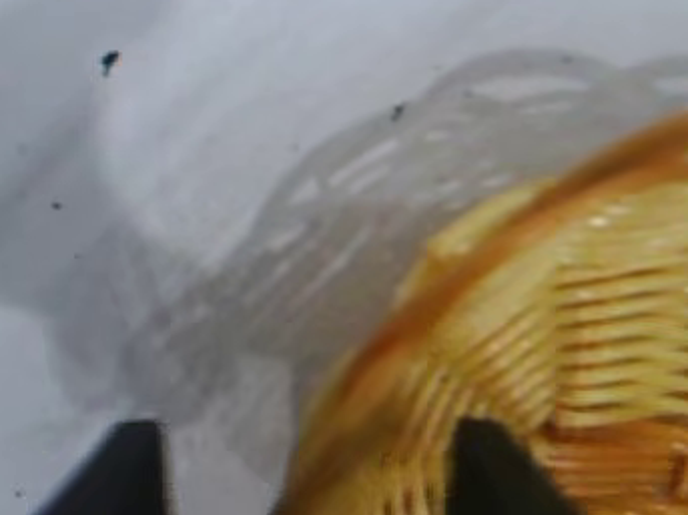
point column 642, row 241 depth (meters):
0.131
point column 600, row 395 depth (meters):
0.144
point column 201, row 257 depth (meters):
0.137
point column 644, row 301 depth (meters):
0.137
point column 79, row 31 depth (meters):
0.125
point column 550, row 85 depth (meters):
0.141
